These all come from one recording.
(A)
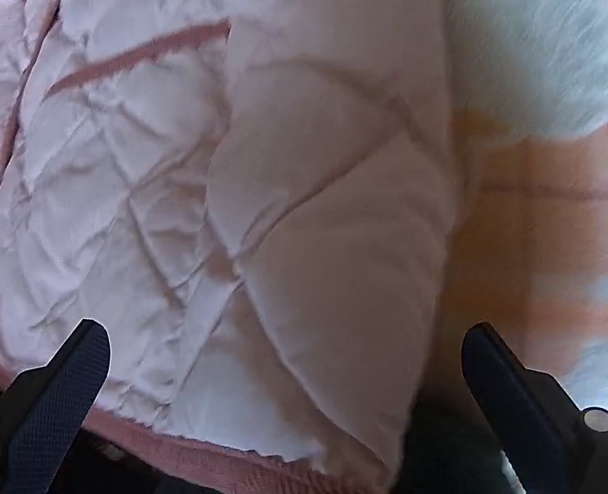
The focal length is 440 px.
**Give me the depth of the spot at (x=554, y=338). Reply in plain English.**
Approximately 12.7 cm.

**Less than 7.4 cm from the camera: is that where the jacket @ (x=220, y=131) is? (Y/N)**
N

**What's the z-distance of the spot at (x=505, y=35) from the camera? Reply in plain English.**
It's 14.9 cm away.

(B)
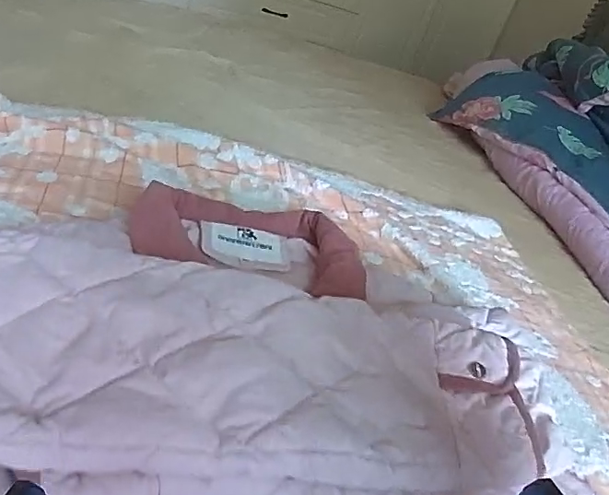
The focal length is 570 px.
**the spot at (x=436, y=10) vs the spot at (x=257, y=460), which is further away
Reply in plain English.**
The spot at (x=436, y=10) is further away.

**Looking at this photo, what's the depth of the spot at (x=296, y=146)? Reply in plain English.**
Roughly 89.8 cm from the viewpoint.

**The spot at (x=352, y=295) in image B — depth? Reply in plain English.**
Around 52.5 cm.

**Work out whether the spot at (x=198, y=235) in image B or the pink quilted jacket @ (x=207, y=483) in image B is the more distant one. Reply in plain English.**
My answer is the spot at (x=198, y=235) in image B.

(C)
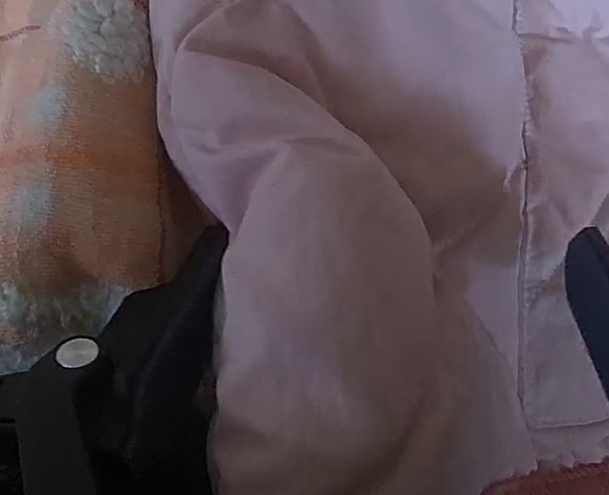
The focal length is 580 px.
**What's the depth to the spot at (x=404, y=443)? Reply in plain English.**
Close to 8.9 cm.

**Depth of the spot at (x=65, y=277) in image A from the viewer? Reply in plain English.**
Roughly 18.6 cm from the viewpoint.

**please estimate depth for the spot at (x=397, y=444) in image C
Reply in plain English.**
About 8.9 cm from the camera.

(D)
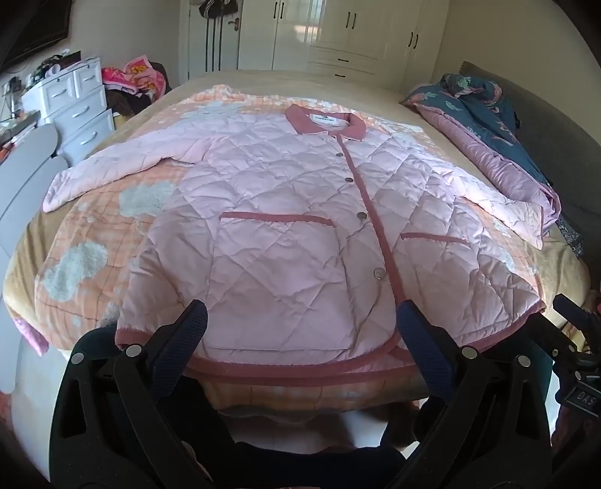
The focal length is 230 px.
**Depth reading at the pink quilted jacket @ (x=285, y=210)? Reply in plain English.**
It's 30.6 cm away.

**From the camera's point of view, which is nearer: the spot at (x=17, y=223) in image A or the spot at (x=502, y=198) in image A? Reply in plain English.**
I'd say the spot at (x=502, y=198) in image A.

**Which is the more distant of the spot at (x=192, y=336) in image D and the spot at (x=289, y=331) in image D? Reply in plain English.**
the spot at (x=289, y=331) in image D

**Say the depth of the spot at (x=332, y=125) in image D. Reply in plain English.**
59.3 cm from the camera.

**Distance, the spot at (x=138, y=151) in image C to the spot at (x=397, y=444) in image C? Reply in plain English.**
Just about 7.5 cm.

